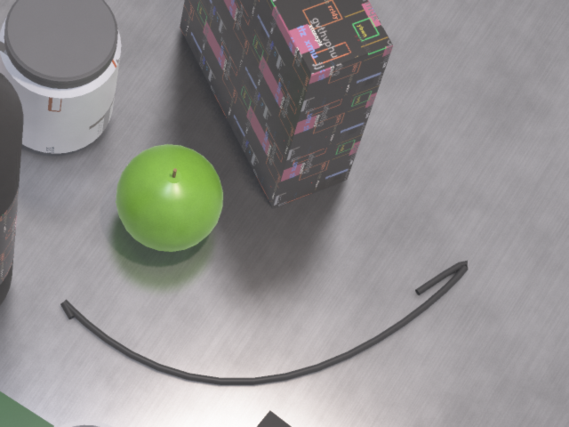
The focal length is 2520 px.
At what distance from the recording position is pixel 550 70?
6.164 ft

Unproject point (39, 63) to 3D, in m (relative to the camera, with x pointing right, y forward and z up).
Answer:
(-0.165, 1.702, 0.101)

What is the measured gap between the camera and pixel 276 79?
168.9 centimetres

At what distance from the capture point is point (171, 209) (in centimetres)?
172.1

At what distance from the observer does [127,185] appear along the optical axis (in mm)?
1733

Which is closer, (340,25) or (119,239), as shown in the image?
(340,25)

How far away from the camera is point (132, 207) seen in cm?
172.9

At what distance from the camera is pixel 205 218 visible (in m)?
1.734

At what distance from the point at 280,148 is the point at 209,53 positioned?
11.4cm

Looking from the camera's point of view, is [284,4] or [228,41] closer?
[284,4]

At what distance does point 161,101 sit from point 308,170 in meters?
0.132

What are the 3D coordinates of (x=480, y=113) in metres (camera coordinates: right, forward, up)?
(0.144, 1.856, 0.074)

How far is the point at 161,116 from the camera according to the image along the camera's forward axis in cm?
182.1

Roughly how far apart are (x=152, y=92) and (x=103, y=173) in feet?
0.249

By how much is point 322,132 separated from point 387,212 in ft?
0.394

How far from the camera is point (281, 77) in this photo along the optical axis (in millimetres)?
1677

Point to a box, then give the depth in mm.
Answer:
(292,83), 1661 mm
